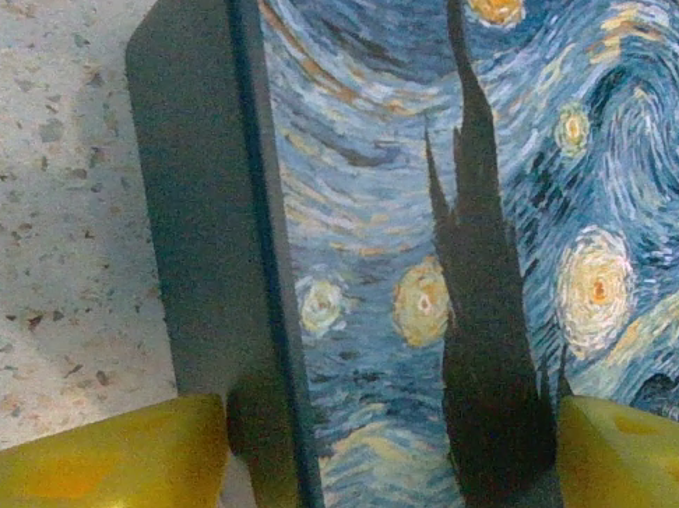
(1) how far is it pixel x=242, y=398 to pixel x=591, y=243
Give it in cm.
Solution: about 6.3 centimetres
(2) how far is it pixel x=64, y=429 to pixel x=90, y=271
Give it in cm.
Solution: about 3.4 centimetres
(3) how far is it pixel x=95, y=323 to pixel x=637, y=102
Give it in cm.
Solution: about 12.0 centimetres
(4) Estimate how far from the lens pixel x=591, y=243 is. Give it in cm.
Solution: about 9.2 centimetres
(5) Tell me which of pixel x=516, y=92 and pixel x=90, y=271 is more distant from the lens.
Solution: pixel x=90, y=271
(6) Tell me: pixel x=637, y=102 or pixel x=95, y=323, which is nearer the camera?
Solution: pixel x=637, y=102
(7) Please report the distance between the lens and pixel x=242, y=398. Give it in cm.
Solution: about 8.3 centimetres
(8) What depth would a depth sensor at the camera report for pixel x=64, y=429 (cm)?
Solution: about 12.2 centimetres
